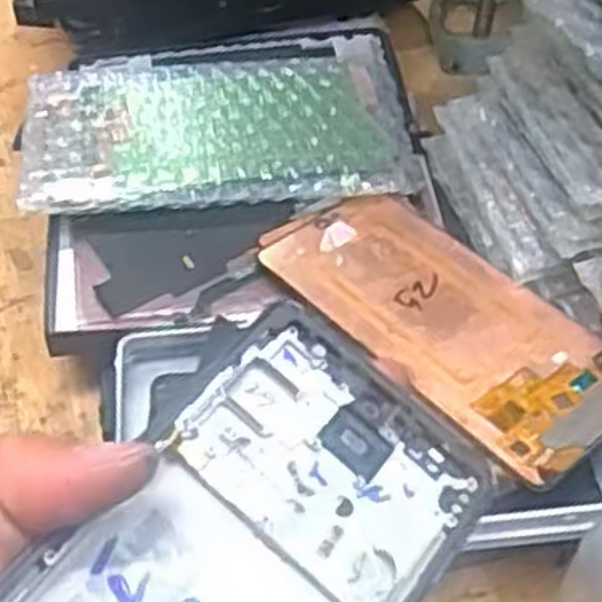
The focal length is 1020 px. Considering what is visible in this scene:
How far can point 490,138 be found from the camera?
0.422 meters

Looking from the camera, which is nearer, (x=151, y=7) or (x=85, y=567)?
(x=85, y=567)

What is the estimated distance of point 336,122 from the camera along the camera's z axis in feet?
1.485

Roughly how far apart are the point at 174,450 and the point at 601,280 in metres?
0.195

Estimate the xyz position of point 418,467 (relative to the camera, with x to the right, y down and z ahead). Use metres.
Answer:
(0.030, 0.042, 0.263)

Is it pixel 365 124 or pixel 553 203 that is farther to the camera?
pixel 365 124

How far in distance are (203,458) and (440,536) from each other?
0.199 ft

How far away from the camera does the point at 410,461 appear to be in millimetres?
263

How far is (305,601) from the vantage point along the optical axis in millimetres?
238

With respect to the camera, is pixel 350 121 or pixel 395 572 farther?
pixel 350 121

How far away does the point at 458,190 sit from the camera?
0.436m

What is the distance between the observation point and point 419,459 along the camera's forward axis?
26.4 cm

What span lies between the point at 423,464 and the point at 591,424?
11.7 cm

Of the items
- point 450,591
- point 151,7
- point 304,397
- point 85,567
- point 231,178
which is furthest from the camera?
point 151,7

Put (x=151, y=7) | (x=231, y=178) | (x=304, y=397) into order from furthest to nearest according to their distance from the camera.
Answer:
(x=151, y=7), (x=231, y=178), (x=304, y=397)

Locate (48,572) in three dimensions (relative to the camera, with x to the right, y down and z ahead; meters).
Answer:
(-0.054, 0.058, 0.223)

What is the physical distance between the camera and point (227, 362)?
260 mm

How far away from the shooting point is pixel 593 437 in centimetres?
35.6

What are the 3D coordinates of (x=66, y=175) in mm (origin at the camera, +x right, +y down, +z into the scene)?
(-101, -54, 432)

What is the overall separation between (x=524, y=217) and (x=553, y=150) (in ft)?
0.094

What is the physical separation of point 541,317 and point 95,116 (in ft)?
0.700

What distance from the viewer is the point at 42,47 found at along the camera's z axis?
558mm

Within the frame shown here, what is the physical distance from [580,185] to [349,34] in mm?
170
